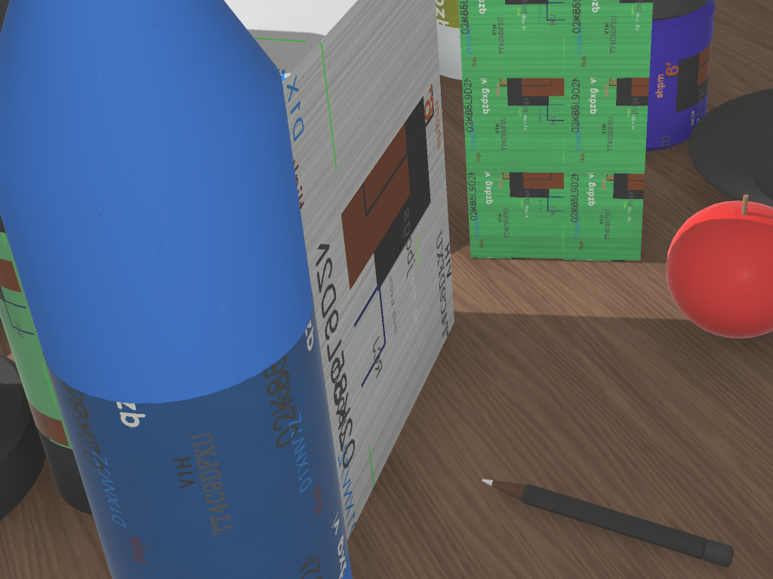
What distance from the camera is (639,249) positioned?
0.66 m

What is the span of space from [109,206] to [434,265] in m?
0.28

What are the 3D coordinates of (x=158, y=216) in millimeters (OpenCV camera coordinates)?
(-61, -19, 321)

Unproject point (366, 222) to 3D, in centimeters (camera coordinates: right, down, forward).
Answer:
(-0.8, -2.7, 48.5)

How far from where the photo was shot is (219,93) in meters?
0.32

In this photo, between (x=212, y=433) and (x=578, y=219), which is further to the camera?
(x=578, y=219)

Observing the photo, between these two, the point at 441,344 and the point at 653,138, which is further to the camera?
the point at 653,138

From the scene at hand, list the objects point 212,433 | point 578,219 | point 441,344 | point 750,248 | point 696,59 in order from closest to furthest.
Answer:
1. point 212,433
2. point 750,248
3. point 441,344
4. point 578,219
5. point 696,59

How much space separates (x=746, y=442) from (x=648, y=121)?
0.27 meters

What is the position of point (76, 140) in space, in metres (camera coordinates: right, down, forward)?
(-0.080, -0.038, 0.311)

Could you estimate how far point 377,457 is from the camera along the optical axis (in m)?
0.54

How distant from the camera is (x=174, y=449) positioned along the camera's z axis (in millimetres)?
367

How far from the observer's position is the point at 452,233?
27.87 inches

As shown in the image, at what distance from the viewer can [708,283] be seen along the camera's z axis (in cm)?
57.3

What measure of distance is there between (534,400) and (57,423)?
22.2cm

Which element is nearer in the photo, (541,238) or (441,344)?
(441,344)

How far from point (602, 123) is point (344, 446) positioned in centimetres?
23.5

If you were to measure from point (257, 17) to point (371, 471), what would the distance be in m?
0.21

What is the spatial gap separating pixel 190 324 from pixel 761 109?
0.53m

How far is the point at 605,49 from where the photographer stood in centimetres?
59.8

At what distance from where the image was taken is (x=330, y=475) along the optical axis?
420 millimetres

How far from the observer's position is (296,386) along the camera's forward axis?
0.38 metres

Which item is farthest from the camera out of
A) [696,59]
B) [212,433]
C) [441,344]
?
[696,59]
